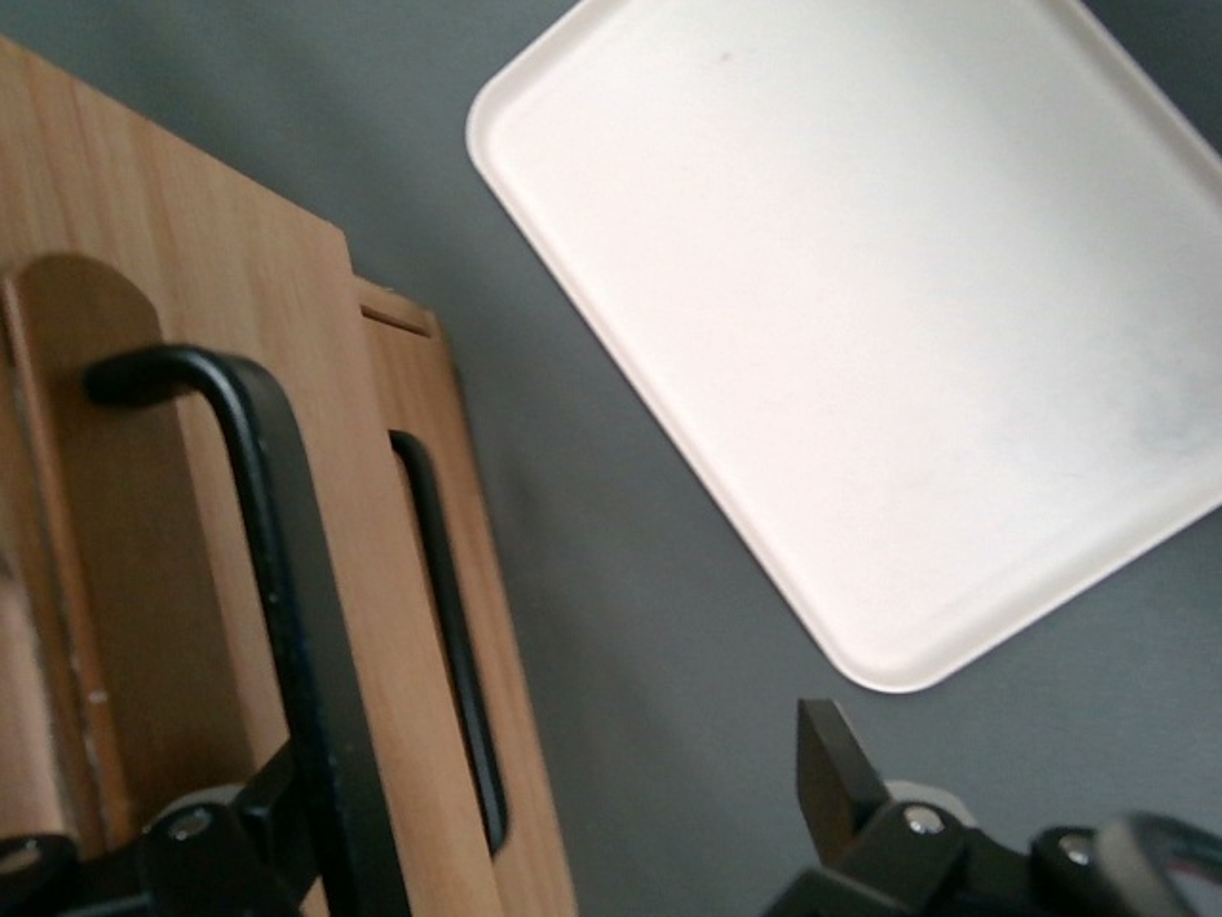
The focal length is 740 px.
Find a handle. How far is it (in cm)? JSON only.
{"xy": [451, 612], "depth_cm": 28.4}
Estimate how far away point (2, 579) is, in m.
0.12
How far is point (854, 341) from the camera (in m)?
0.36
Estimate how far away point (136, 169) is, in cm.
17.3
